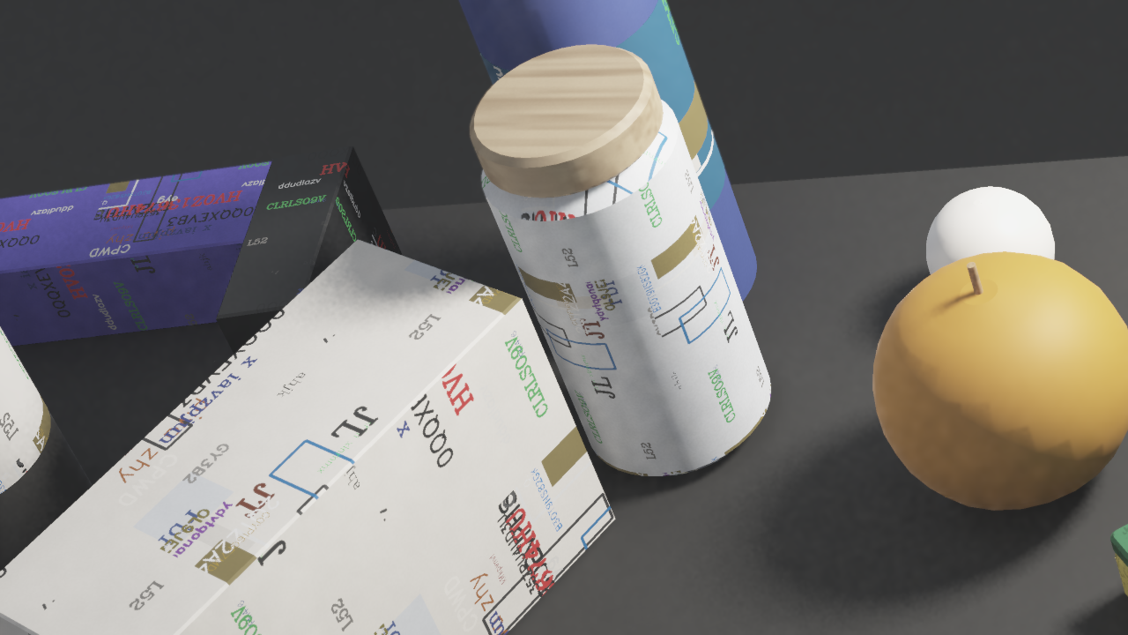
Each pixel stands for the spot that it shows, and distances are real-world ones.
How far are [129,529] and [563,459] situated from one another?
13.5cm

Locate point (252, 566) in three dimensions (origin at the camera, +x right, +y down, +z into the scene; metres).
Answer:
(-0.084, 0.067, 0.763)

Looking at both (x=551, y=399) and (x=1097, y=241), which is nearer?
(x=551, y=399)

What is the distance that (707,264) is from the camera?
2.743 ft

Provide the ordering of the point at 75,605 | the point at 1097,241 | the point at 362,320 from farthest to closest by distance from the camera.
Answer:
the point at 1097,241 > the point at 362,320 > the point at 75,605

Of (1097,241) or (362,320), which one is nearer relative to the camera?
(362,320)

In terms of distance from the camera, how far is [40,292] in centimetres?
101.7

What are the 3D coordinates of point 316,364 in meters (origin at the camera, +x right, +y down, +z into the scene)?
(-0.072, 0.014, 0.818)

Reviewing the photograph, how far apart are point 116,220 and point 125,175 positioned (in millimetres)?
1370

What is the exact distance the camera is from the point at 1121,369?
0.788m

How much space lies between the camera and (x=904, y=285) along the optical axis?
0.911 metres

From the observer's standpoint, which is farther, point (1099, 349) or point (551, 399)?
point (551, 399)

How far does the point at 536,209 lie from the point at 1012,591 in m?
0.174

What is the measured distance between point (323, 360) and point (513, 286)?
6.52 inches

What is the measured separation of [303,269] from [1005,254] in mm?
218

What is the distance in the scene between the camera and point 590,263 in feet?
2.673

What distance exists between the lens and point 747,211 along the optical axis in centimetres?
96.5

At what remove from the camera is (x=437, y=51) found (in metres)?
2.361

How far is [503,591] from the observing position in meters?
0.841

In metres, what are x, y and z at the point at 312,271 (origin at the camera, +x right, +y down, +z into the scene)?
(-0.078, -0.014, 0.874)

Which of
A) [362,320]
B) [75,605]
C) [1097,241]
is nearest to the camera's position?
[75,605]

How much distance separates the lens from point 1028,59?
2101mm

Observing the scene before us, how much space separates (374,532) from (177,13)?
1803 mm
